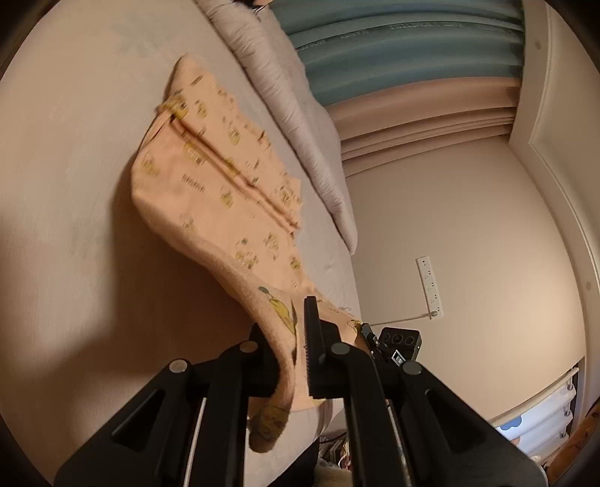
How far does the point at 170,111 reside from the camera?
0.197 meters

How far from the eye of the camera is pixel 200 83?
25.3cm

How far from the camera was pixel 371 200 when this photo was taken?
1.794m

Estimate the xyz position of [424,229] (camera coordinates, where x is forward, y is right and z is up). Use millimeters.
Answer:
(1554, 936, 128)

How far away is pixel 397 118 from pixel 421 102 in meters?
0.247

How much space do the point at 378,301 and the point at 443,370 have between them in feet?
2.351

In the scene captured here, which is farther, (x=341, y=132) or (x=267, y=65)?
(x=341, y=132)

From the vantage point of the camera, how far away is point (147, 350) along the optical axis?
12.8 cm

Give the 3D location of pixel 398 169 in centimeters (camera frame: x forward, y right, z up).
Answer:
(178.0, 84.7, 65.8)

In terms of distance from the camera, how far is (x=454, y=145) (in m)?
1.614

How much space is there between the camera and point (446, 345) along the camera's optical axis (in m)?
1.230

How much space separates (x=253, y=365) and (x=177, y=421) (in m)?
0.035

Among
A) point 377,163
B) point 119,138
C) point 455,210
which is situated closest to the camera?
point 119,138

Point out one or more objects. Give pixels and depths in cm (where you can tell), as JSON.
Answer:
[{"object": "rolled grey quilt", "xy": [285, 112], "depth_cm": 58.7}, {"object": "bed", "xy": [75, 187]}, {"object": "peach garment", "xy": [210, 195], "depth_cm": 26.1}]

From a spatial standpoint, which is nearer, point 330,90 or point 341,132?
point 330,90

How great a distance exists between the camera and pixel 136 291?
0.137 metres

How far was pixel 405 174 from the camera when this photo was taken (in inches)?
68.63

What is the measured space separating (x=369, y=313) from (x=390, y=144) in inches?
53.16
